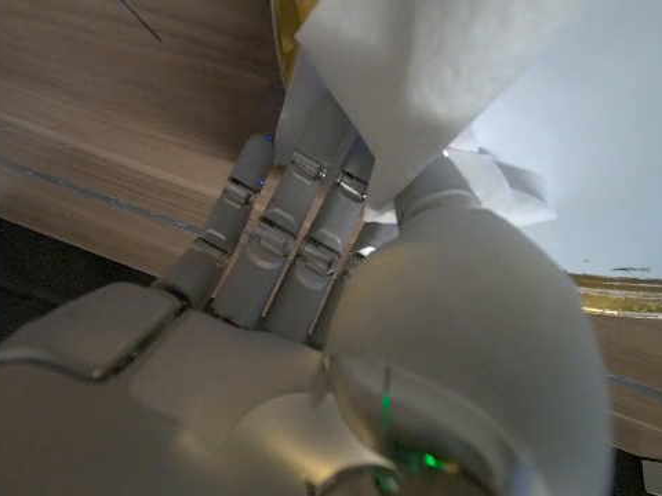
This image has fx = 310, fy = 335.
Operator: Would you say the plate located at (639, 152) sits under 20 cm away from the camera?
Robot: Yes
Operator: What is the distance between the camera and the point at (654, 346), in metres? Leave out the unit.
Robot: 0.24
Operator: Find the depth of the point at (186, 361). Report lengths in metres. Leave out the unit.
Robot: 0.06
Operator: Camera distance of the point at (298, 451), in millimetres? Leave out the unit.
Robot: 50
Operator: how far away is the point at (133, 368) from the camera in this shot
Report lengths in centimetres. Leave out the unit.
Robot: 5
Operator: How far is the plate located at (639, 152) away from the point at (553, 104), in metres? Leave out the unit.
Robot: 0.04
